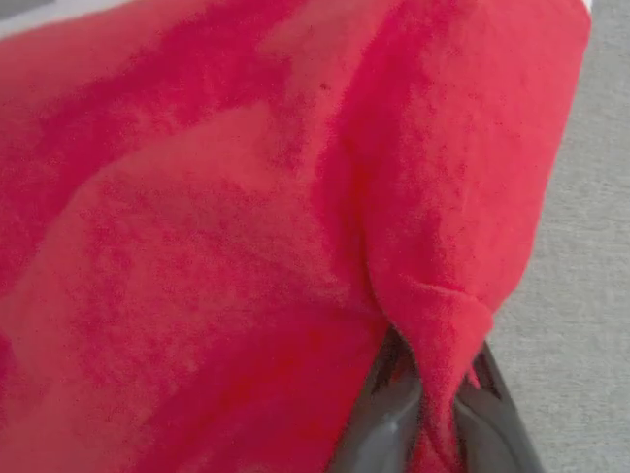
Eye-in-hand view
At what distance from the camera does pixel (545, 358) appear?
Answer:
6.2 in
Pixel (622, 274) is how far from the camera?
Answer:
6.5 in
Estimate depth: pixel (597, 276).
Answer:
6.4 in
